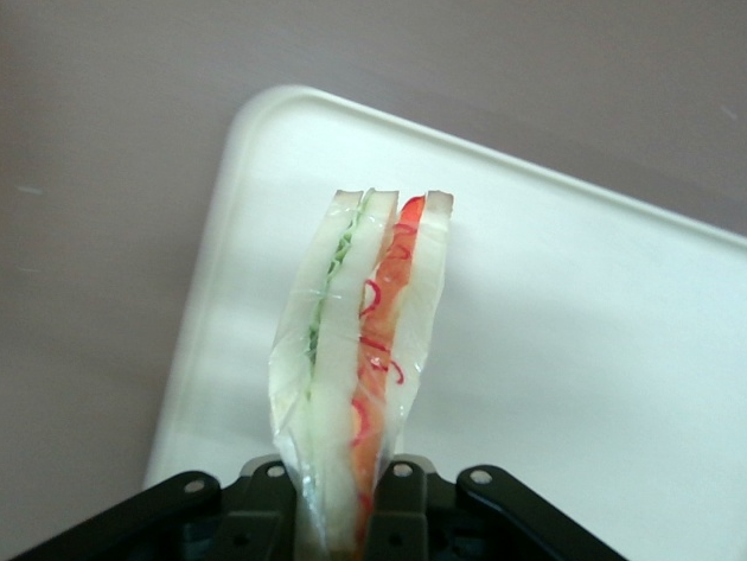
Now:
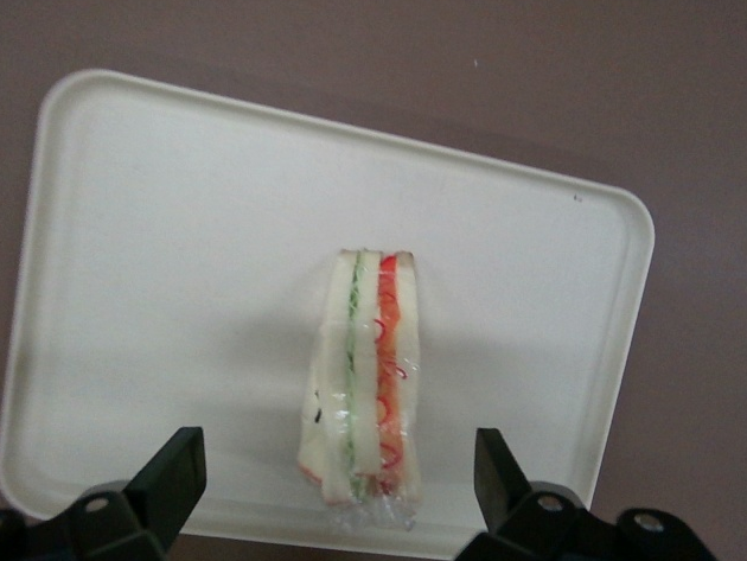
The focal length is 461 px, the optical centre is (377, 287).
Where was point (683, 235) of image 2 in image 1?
out of view
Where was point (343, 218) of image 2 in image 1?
[543, 281]
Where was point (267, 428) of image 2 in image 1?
hidden
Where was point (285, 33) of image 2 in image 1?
[518, 66]
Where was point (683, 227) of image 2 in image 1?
out of view
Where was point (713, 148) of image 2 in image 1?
out of view
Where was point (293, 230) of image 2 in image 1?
[487, 287]
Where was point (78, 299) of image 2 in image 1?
[254, 331]
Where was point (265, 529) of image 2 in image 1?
out of view
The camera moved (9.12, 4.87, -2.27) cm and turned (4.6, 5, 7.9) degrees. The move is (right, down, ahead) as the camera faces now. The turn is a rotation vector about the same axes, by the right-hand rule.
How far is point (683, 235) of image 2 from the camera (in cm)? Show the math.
Same point in image 1: out of view, so can't triangulate
Depth by eye ≈ 31.7 cm
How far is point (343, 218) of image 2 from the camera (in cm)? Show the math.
Same point in image 1: (543, 281)
Lens distortion: small
Without the rotation = (543, 281) rotated by (-4.6, -5, -7.9) degrees = (499, 298)
Disparity in x = 499 − 343 = 156 px
Pixels from centre = 499 − 377 = 122 px
Depth = (focal length × move right − pixels from centre × move ahead) ÷ disparity = (461 × 9.12 − 122 × (-2.27)) ÷ 156 = (4204.32 − (-276.94)) ÷ 156 = 4481.26 ÷ 156 = 28.7 cm
